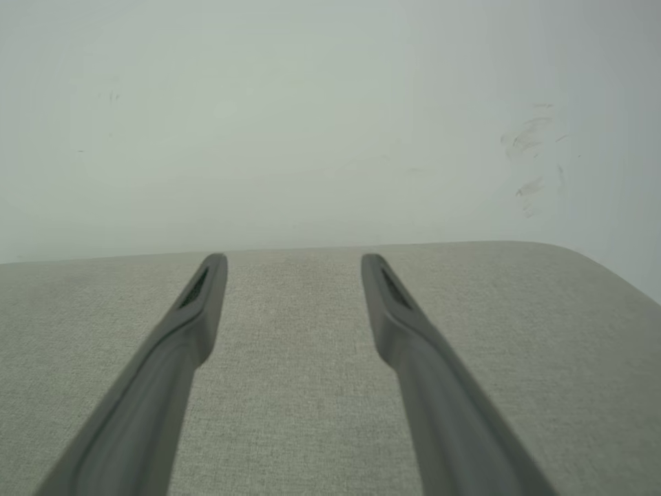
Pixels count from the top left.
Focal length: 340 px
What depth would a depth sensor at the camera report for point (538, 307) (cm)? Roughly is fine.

Around 36 centimetres

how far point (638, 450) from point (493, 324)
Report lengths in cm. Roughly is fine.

Around 13 centimetres

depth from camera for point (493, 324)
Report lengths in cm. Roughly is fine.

Around 33 centimetres

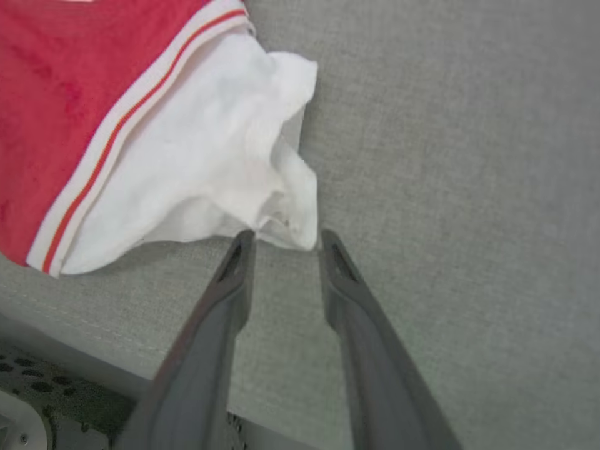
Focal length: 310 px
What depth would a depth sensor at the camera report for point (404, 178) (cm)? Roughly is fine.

Around 15 centimetres

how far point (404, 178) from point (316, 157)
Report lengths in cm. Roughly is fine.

Around 4 centimetres

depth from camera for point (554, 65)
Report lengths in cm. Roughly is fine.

Around 16 centimetres

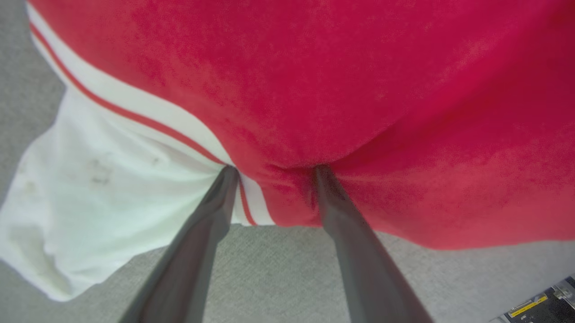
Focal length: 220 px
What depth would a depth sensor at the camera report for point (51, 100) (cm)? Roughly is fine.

Around 9 centimetres

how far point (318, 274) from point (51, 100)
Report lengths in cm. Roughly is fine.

Around 14 centimetres

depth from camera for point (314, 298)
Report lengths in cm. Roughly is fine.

Around 12 centimetres

